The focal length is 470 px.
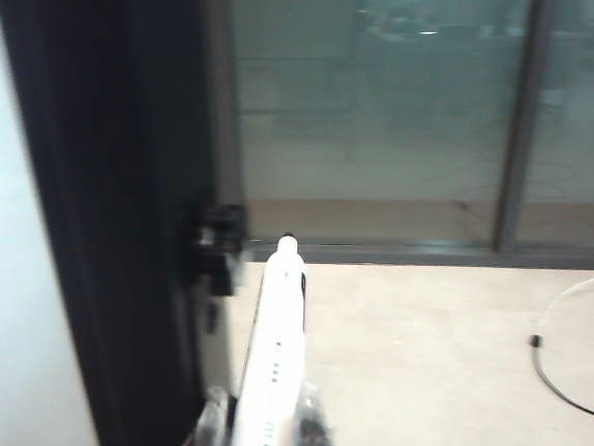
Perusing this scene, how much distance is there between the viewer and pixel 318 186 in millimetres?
1817

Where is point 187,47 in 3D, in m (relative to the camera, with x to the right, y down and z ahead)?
(-0.023, -0.037, 0.099)

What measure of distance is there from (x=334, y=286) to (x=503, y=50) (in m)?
0.989

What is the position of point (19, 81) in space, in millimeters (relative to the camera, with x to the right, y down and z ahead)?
(-52, -27, 90)

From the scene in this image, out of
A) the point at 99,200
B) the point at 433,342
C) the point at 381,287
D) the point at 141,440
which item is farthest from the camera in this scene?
the point at 381,287

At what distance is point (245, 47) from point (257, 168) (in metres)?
0.434

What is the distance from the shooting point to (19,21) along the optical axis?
8.2cm

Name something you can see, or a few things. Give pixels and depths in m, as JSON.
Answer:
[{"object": "pen", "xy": [274, 352], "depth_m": 0.112}]

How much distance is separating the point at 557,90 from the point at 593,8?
0.854ft

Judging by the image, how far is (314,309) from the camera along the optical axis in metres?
1.612

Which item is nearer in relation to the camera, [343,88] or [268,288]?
[268,288]

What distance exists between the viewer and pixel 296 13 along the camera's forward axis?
5.132 feet

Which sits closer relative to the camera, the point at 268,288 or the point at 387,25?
the point at 268,288

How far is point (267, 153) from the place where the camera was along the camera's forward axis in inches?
70.06

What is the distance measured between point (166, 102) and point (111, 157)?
15mm

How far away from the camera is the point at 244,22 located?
5.221ft

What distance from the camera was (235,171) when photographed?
71.15 inches

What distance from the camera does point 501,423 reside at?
116.1cm
